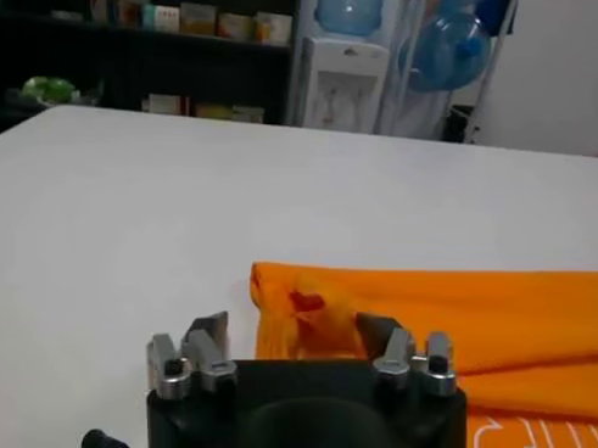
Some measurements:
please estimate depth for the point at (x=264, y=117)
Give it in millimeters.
1905 mm.

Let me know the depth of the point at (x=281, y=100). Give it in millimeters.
1892 mm.

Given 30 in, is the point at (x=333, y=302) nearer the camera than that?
Yep.

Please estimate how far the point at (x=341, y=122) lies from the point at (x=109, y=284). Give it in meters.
1.506 m.

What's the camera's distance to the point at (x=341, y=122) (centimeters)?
166.0 cm.

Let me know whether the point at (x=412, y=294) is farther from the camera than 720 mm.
Nope.

